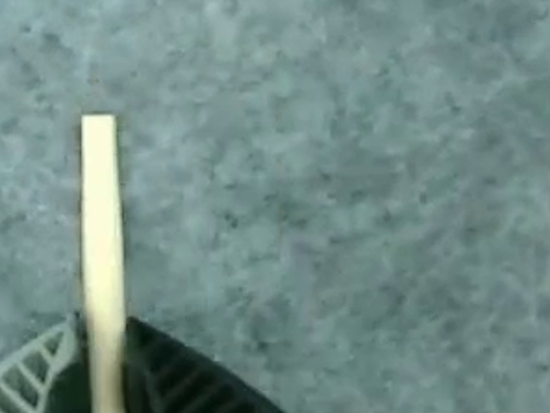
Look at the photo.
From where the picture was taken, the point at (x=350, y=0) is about twelve centimetres away.
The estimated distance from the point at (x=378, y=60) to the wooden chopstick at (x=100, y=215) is four centimetres.
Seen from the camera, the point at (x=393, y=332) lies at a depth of thirteen centimetres.
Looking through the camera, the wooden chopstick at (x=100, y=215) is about eleven centimetres away.
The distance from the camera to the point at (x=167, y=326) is twelve centimetres.
